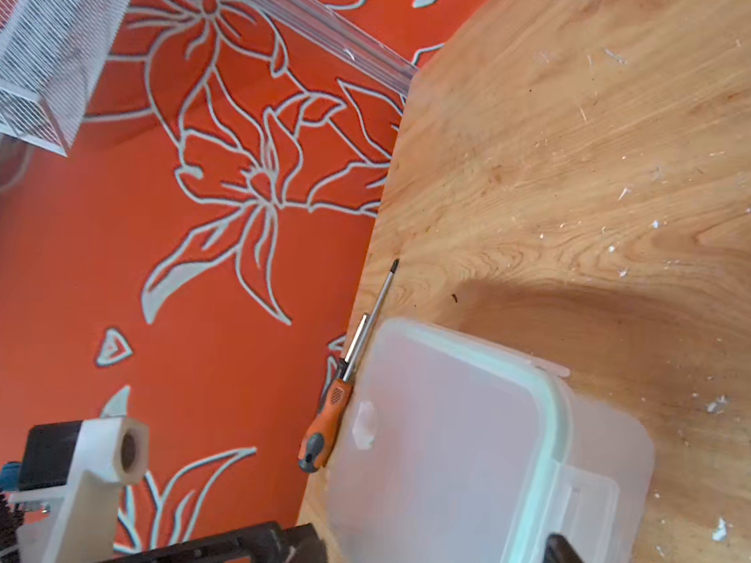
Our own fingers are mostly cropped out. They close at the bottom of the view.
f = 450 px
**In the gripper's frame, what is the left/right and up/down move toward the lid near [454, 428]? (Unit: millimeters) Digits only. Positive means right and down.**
(8, 54)

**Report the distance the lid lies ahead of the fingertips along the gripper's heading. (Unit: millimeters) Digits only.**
102

